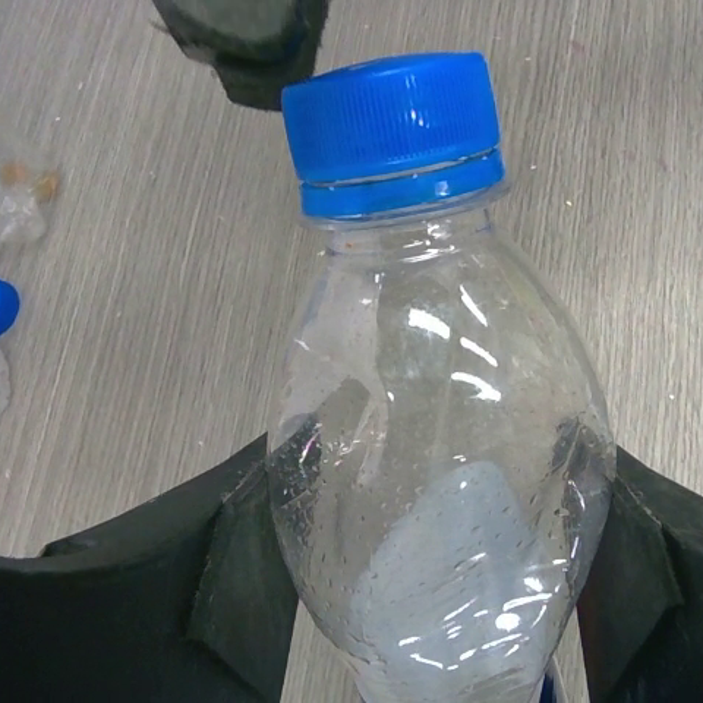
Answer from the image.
### Tell me the width of the blue cap at x=393, y=116 in the real world.
Roughly 0.7 inches.

### What's the camera depth reading for the blue cap at x=393, y=116?
Around 3.1 inches.

### Check the length of the blue cap at x=393, y=116.
1.1 inches end to end.

